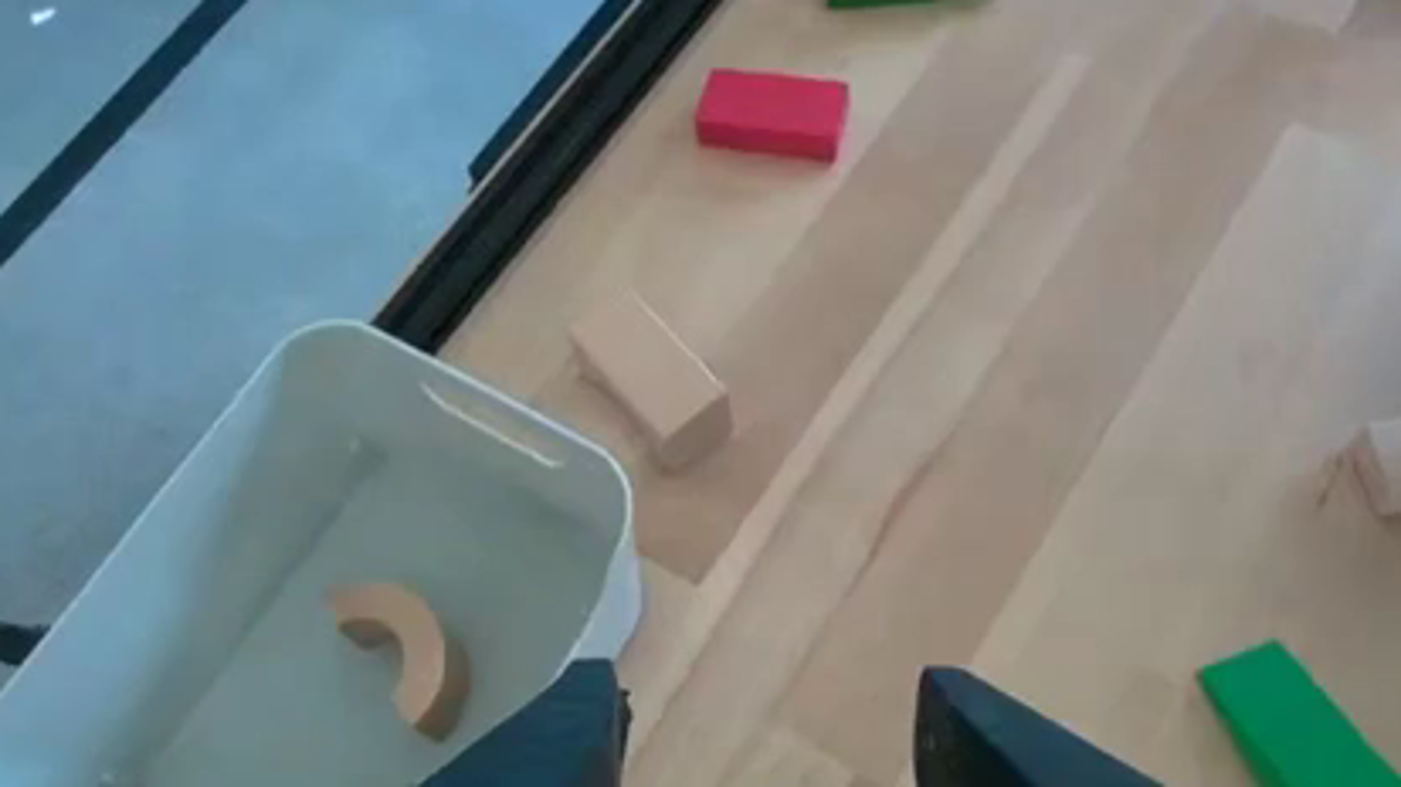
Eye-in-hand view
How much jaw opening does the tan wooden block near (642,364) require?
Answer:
It measures about 3.2 cm.
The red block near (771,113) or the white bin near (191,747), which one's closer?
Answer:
That would be the white bin.
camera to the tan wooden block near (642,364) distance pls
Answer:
It's about 40.4 cm away.
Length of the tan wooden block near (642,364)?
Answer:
It comes to about 6.6 cm.
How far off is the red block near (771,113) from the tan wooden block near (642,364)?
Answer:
Looks like 13.6 cm.
